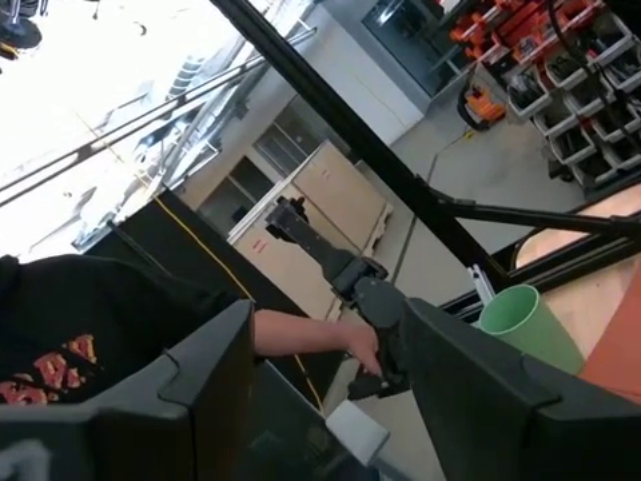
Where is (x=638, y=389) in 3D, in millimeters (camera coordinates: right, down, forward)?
(355, 167, 509)

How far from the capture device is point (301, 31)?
5.273 m

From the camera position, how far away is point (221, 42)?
4564mm

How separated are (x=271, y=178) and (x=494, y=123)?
2.480 m

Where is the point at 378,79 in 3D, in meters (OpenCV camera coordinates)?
(0.695, -1.973, 5.382)

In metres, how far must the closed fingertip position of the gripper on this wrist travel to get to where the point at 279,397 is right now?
1.303

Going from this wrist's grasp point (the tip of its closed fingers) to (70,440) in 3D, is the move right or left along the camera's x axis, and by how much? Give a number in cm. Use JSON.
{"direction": "left", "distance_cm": 2.2}

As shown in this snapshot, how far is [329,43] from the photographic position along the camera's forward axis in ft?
17.474

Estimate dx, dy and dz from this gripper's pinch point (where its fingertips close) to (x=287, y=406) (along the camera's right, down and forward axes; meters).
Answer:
(-0.106, 0.497, 1.219)

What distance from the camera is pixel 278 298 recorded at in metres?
3.004

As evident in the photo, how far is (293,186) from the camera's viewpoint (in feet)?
14.188

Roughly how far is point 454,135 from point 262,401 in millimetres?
4437

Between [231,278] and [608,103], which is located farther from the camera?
[231,278]

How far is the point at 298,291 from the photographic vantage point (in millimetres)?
3647

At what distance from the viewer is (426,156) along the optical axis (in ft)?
16.711

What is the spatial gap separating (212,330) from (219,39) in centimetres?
507.3

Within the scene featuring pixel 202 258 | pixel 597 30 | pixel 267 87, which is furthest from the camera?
pixel 267 87

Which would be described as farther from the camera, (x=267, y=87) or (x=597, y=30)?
(x=267, y=87)

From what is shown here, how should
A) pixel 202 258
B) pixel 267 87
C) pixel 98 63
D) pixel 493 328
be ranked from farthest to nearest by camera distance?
pixel 267 87 → pixel 98 63 → pixel 202 258 → pixel 493 328

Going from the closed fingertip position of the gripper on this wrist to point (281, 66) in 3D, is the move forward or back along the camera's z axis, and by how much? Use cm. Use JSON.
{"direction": "forward", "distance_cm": 57.3}

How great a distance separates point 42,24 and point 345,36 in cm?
355.2

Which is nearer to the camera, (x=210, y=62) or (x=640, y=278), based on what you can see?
(x=640, y=278)

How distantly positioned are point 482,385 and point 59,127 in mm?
3967

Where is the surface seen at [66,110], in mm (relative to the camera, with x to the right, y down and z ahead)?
(-2078, -1062, 3346)

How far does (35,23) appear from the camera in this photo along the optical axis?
238.7 cm

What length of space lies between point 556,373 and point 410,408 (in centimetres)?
239.5

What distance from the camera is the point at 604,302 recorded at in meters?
0.647
